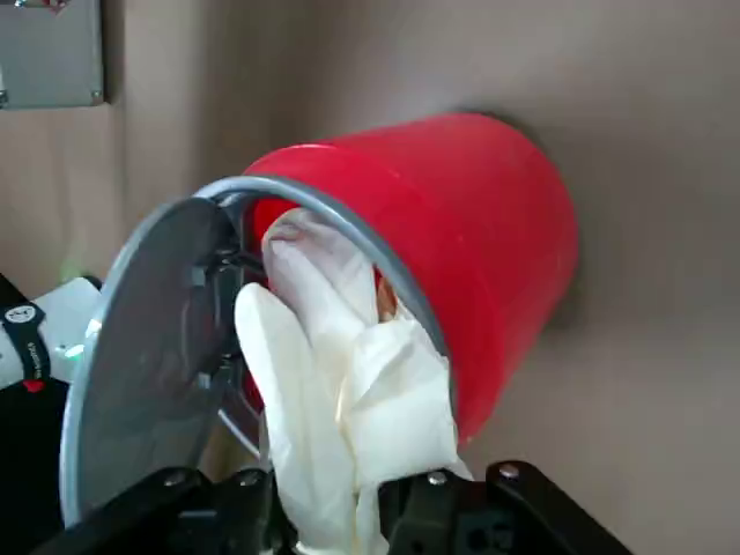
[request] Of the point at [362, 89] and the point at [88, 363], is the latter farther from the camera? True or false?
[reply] False
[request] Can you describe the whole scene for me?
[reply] A red bin with a grey rim and an open grey lid lies on its side against a plain beige-brown surface. Crumpled off-white gloves spill from its opening towards the black gripper at the bottom edge. Part of a grey box shows in the upper left corner, and a black and white object with a green glow sits at the left edge.
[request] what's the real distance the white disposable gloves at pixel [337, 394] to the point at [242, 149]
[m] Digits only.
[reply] 0.401
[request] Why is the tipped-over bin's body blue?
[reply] The bin's body is actually red, not blue.
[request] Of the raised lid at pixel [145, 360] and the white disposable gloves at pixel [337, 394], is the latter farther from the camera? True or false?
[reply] False
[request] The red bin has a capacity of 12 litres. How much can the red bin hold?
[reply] The red bin can hold 12 litres.
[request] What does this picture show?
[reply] A black gripper is at the open mouth of a red bin lying on its side, with crumpled whitish gloves hanging out of it.
